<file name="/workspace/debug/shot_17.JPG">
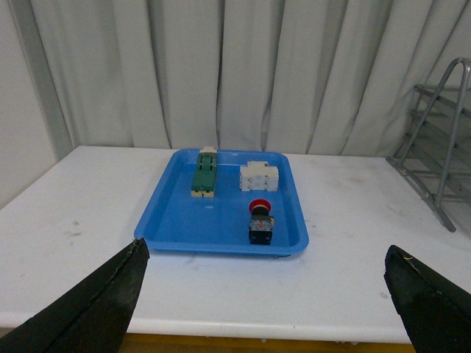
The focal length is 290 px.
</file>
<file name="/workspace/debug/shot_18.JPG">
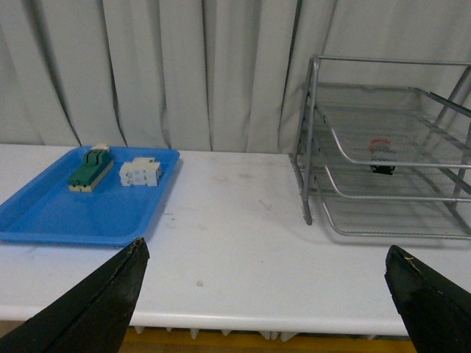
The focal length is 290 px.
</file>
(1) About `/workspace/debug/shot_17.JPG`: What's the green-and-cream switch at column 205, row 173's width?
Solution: 4.4 cm.
